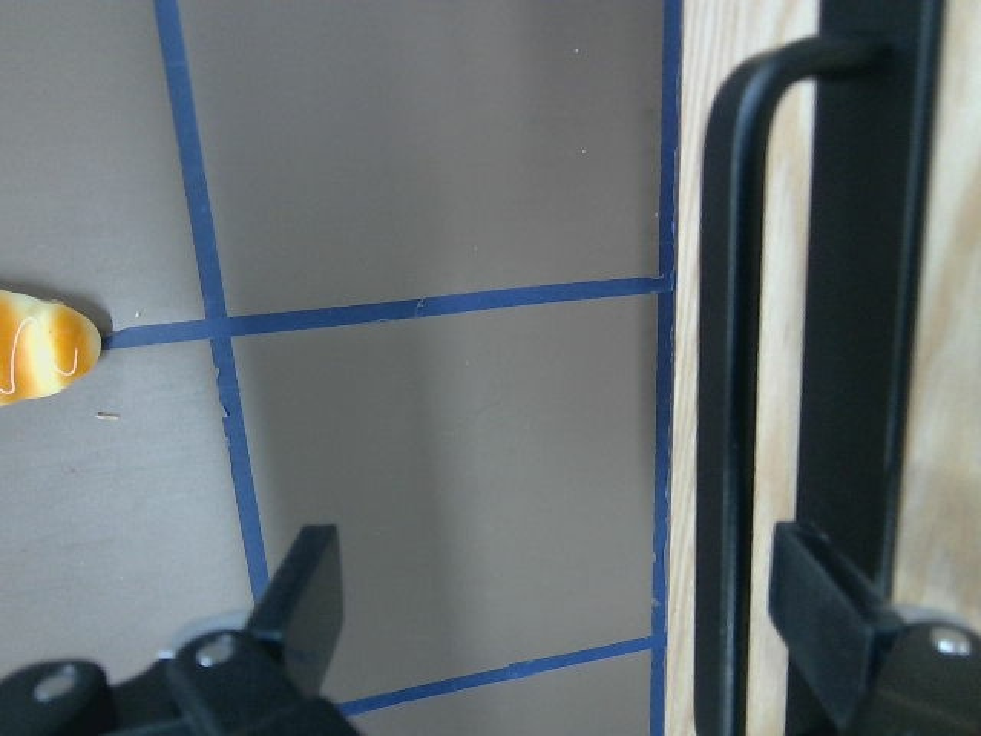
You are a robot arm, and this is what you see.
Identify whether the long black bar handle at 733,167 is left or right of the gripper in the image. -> right
